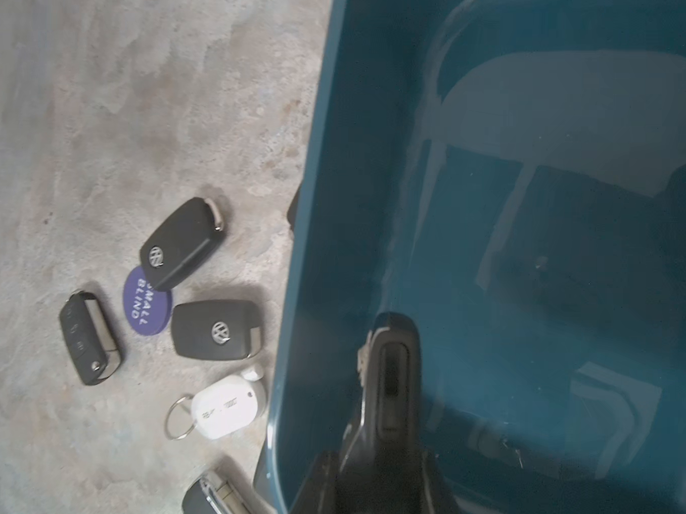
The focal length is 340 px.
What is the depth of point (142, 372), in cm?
26.0
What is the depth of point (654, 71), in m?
0.14
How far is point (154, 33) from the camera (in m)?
0.25
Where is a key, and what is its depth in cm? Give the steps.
Position in the image: (189, 235)
Opposite edges: (162, 223), (200, 264)
Size in the image = sqrt((200 - 162)^2 + (264 - 223)^2) = 56 px
Physical size: about 3.9 cm
Depth = focal length * physical size / size in the image = 340 * 3.9 / 56 = 23.7 cm
